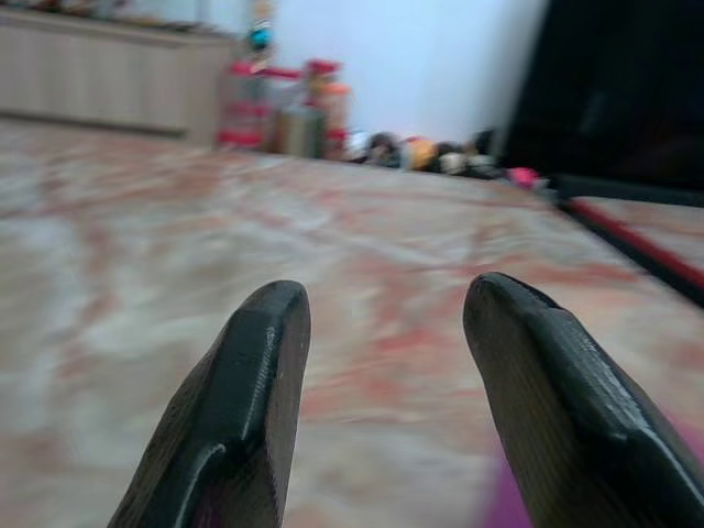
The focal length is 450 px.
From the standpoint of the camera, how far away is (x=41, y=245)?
0.40 meters

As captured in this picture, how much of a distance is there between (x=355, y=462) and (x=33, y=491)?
14.9 cm

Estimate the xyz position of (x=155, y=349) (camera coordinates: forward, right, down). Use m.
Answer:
(0.293, -0.130, 0.057)

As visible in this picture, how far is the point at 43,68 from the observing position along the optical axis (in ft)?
2.73

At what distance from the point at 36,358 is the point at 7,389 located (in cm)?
2.8

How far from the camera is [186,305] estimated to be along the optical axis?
0.34m

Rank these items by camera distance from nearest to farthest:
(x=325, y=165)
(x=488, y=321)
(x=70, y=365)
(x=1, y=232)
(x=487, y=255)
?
(x=488, y=321) → (x=70, y=365) → (x=1, y=232) → (x=487, y=255) → (x=325, y=165)

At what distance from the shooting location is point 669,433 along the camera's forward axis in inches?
2.29

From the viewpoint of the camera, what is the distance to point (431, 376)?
0.995ft

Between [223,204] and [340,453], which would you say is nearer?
[340,453]

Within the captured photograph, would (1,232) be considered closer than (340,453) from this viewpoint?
No

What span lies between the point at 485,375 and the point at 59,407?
0.802ft

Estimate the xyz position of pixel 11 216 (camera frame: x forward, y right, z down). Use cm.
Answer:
(44.1, -34.1, -4.8)

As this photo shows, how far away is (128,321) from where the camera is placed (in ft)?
1.03

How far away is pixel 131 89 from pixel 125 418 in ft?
2.63

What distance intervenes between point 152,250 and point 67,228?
9.7 cm

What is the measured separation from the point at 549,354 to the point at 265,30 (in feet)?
4.81

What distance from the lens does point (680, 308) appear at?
1.488 feet

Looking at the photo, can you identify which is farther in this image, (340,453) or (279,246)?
(279,246)

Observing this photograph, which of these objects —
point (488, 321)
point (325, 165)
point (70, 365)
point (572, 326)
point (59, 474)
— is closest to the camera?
point (572, 326)

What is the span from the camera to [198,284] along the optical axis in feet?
1.22

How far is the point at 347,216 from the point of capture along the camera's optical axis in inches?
22.36

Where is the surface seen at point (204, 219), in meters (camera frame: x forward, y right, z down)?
(0.495, -0.166, -0.050)
